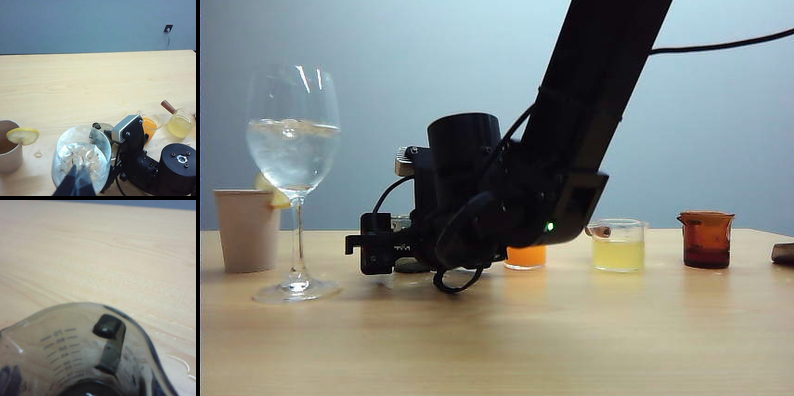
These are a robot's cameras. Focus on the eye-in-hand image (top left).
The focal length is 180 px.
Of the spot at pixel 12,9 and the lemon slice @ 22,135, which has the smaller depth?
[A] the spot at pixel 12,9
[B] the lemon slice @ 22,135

B

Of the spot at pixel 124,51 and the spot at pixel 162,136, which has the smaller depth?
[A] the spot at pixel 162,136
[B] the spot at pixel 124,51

A

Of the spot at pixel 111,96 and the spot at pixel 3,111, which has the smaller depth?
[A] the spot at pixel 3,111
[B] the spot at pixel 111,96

A

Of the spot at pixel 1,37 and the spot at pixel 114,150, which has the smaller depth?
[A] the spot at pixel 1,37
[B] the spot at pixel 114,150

B

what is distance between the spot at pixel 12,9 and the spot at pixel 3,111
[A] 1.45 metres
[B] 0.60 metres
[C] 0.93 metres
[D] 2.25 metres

A

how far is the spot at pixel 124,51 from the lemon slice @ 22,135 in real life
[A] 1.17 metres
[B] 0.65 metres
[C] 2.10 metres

C

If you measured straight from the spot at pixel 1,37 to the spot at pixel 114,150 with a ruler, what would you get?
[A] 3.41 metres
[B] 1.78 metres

B

